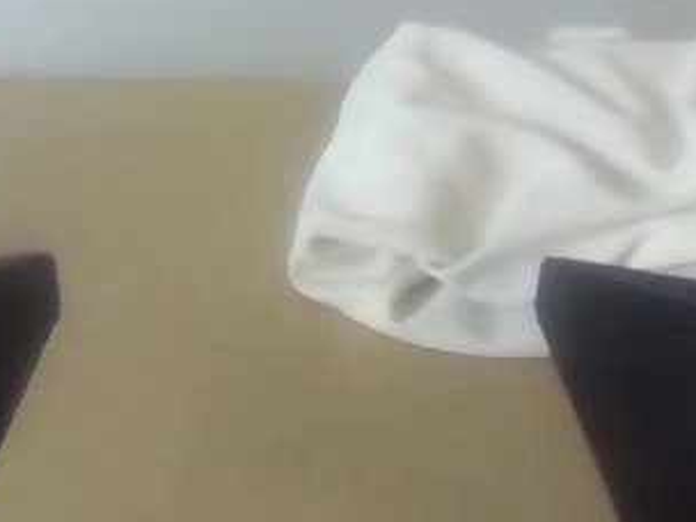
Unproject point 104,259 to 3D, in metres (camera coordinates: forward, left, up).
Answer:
(0.369, 0.117, -0.002)

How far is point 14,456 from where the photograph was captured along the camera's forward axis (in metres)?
0.261

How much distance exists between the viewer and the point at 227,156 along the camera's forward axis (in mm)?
462

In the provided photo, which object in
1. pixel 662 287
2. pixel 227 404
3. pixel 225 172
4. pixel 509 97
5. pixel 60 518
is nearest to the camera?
pixel 662 287

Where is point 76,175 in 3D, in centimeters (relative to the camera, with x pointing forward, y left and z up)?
(44.4, 16.0, 4.7)

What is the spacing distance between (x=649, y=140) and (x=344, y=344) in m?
0.164

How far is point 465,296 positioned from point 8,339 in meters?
0.240

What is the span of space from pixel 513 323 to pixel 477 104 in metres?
0.128

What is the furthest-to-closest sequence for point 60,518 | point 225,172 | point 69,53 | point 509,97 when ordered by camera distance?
point 69,53, point 225,172, point 509,97, point 60,518

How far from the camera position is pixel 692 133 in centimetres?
33.7

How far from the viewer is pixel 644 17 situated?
69.8cm

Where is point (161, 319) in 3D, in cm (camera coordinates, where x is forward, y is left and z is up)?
(33.3, 7.9, -2.7)

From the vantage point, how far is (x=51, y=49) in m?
0.735

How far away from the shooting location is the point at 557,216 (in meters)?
0.317

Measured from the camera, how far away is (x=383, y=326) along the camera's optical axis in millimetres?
319

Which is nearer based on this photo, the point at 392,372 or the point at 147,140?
the point at 392,372

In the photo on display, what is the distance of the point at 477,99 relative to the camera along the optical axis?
15.21 inches

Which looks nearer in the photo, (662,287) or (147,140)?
(662,287)

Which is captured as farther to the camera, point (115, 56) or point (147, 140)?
point (115, 56)

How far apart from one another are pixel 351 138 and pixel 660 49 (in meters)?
0.183

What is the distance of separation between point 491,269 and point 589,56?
16.2 cm

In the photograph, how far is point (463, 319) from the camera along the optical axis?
31.2cm

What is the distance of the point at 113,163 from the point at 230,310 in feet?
0.555
